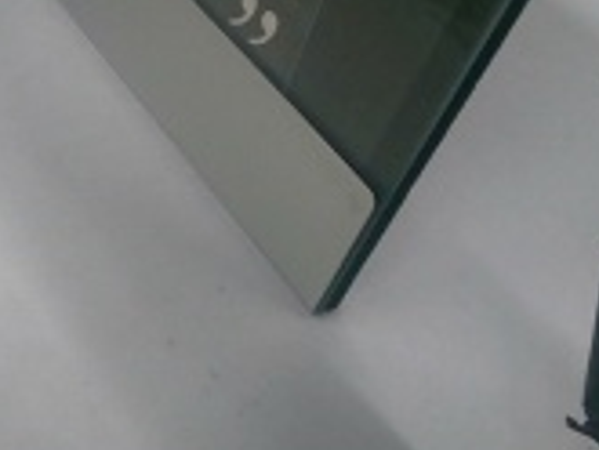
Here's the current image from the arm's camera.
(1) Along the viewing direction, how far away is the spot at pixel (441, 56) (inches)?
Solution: 3.9in
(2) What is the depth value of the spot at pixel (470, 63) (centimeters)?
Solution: 9.7cm
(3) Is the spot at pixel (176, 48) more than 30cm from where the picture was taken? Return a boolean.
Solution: False
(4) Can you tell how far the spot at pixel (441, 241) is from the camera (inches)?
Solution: 5.9in
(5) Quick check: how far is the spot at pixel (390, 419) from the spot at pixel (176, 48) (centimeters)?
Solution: 7.4cm
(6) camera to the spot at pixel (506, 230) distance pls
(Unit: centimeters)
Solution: 15.3cm
